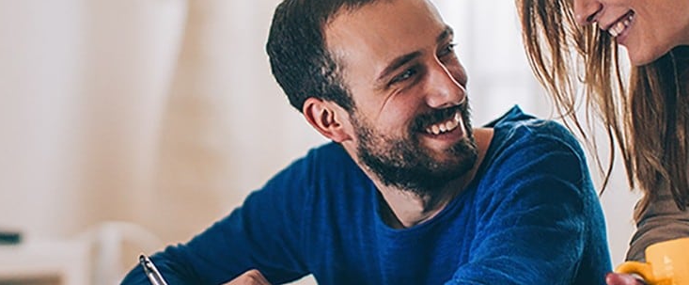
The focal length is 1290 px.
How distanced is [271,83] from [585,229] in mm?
2294

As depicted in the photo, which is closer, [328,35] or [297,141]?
[328,35]

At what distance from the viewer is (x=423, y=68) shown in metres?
1.56

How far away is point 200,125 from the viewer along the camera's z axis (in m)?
3.82

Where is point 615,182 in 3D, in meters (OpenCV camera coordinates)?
(0.57, 0.08, 2.75)

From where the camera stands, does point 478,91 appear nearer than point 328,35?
No

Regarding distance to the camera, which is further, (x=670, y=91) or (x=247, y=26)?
(x=247, y=26)

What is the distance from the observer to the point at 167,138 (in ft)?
12.8

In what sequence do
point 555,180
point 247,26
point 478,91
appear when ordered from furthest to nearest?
point 247,26
point 478,91
point 555,180

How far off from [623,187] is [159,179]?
5.36ft

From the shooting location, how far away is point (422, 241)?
5.22 ft

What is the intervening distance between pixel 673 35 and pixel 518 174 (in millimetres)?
229

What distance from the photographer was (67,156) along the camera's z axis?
4011 millimetres

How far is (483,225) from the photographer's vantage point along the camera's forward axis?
1477mm

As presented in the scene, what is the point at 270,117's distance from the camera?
12.1 ft

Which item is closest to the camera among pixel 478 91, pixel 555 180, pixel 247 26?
pixel 555 180

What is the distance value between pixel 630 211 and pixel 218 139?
1399 millimetres

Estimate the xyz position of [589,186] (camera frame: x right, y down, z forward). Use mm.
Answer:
(280, 50, 1495)

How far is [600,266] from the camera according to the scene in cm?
154

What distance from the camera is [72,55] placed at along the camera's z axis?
4.00 metres

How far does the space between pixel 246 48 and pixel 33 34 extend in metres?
0.68

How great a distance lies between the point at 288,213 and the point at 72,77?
235 cm

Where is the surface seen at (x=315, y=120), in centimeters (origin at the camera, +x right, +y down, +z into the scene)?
(-4, -3, 171)
